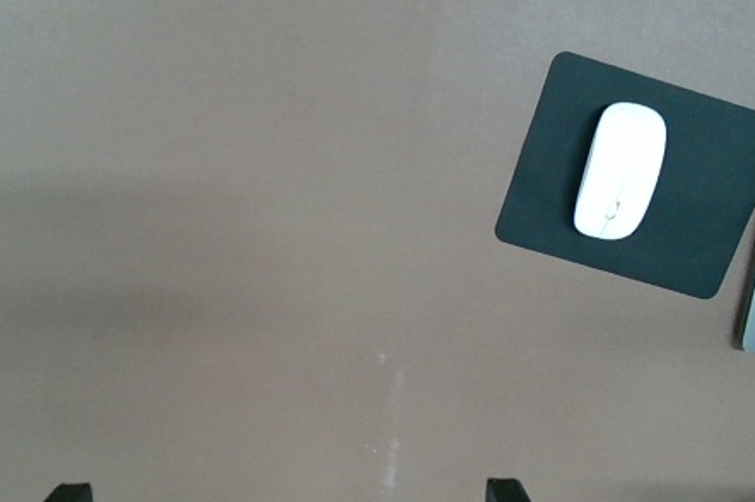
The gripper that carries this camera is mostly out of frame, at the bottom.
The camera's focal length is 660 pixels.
How far forward until the jaws are level with the mouse? A rough figure will do. Write numbers in words.
Thirty-seven centimetres
to reach the mouse do the jaws go right? Answer yes or no.
Yes
